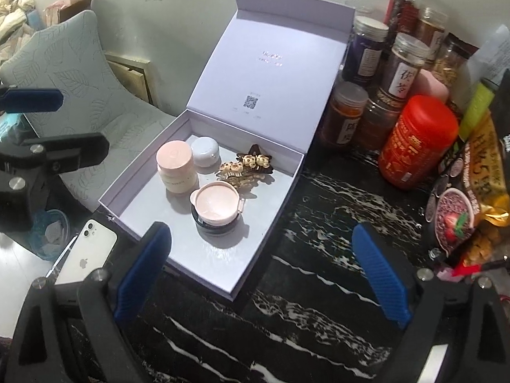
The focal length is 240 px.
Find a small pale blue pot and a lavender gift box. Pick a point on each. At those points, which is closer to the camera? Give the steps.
Small pale blue pot: pixel (205, 151), depth ≈ 37.4 cm
Lavender gift box: pixel (259, 249), depth ≈ 27.5 cm
Comparison: 27.5 < 37.4
Closer to the camera: lavender gift box
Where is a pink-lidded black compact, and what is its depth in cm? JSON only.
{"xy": [217, 205], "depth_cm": 30.0}
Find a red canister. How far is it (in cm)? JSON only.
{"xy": [416, 147], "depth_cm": 31.8}
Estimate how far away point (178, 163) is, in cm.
29.9
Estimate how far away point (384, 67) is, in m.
0.366
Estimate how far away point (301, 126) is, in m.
0.359
